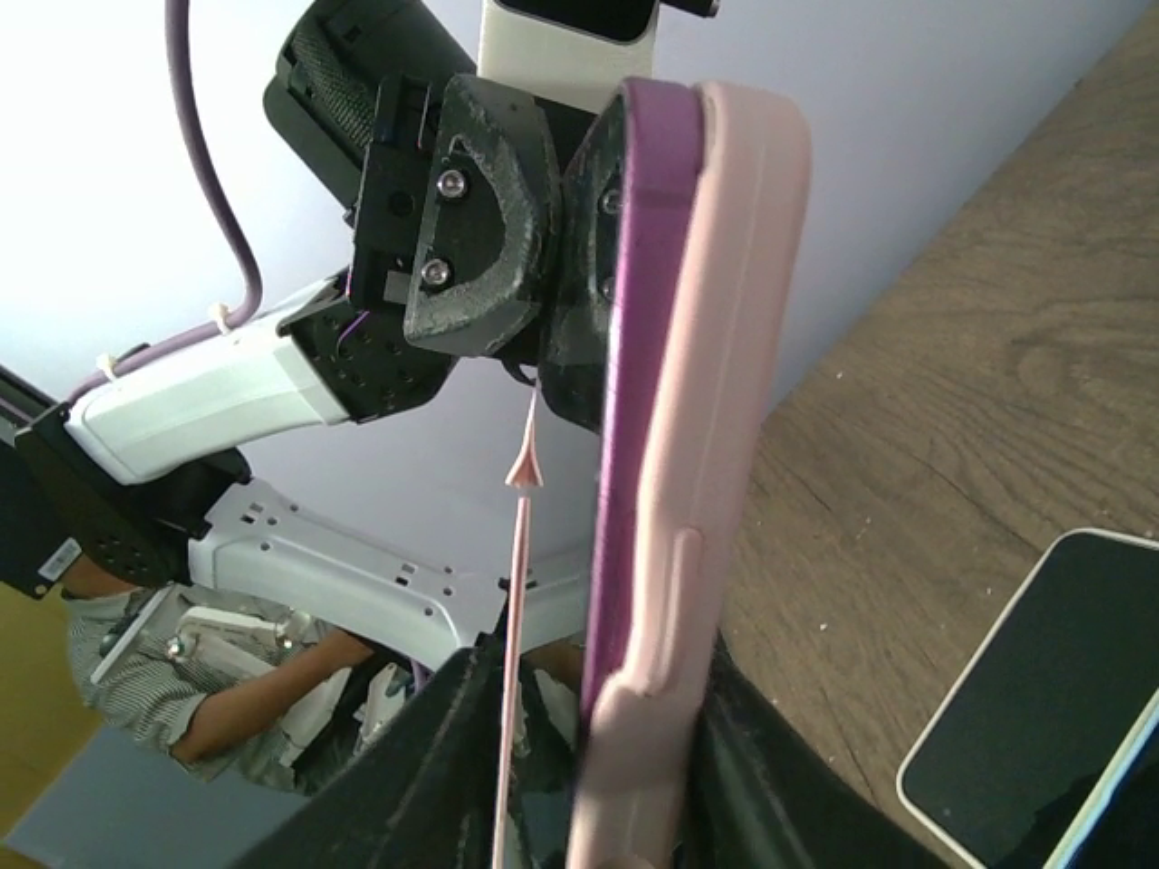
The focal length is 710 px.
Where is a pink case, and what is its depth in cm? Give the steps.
Position in the image: (714, 384)
Edge pixels: (640, 474), (743, 492)
Size in pixels = √((743 - 640)² + (492 - 474)²) = 105 px
Physical size ≈ 1.0 cm
Distance = focal length × physical size / size in pixels = 710 × 1.0 / 105 = 6.8 cm
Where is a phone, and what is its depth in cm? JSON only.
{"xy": [1016, 770], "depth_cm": 28.0}
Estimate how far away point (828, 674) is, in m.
0.412
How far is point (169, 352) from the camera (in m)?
0.371
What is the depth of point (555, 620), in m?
0.457
